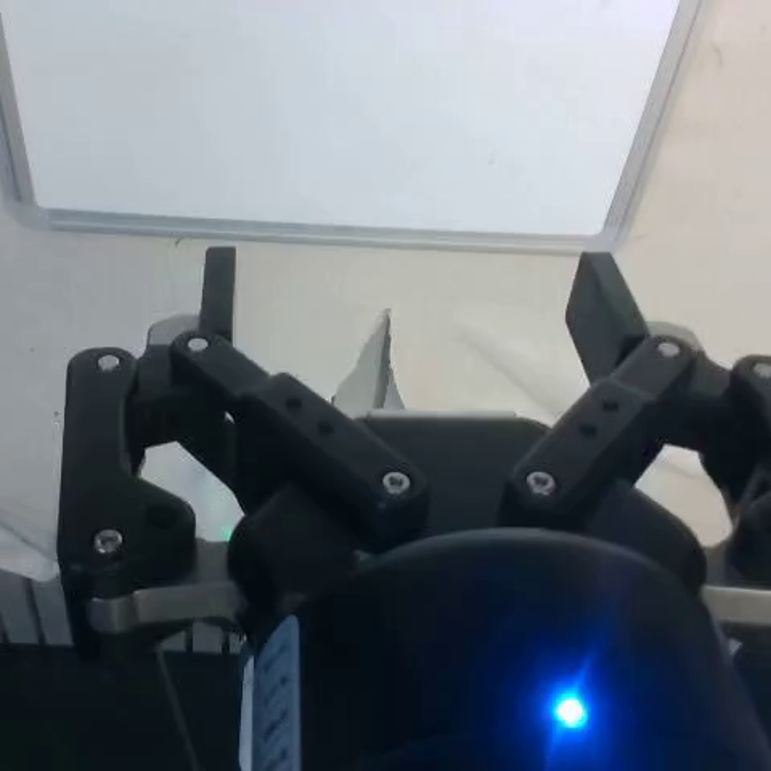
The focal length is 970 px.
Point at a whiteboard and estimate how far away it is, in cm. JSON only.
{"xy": [331, 113], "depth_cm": 57.4}
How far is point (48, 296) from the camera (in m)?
0.69
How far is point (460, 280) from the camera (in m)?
0.67
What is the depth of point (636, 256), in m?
0.65
